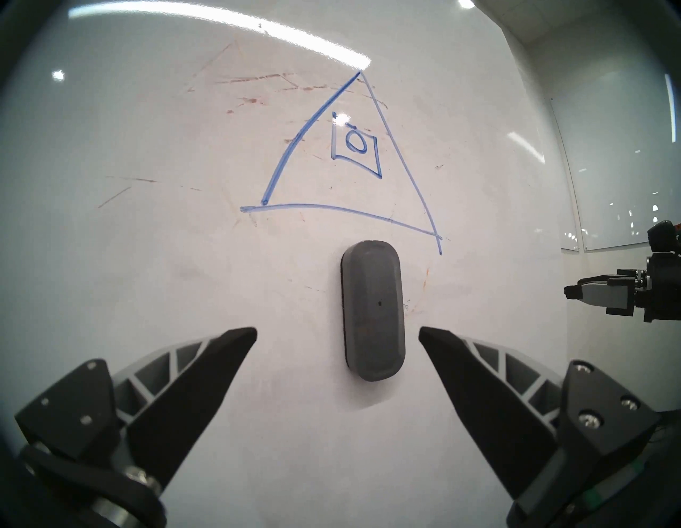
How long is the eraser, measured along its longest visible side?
Approx. 123 mm
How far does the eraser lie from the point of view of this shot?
Approx. 222 mm
